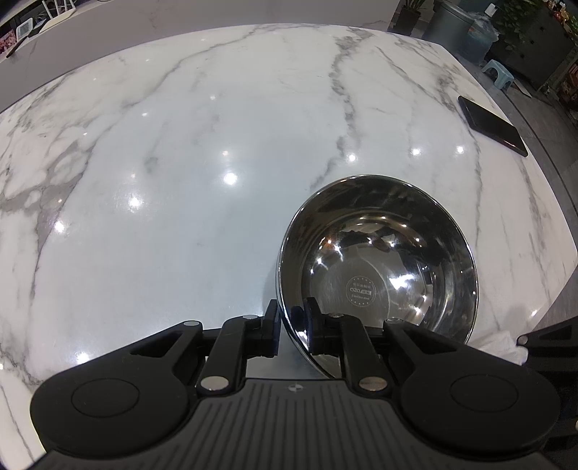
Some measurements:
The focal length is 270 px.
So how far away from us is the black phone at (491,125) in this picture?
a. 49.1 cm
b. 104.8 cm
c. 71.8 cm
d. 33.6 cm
d
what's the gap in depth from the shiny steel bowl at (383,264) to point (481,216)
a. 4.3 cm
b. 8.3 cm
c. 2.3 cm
b
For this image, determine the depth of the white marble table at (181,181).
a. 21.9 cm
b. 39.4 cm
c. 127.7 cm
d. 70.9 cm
a
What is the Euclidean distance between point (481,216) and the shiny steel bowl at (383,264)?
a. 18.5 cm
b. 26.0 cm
a
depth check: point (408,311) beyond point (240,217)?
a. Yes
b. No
b
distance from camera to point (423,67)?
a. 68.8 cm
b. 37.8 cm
b
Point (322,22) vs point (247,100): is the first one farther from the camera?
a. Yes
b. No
a
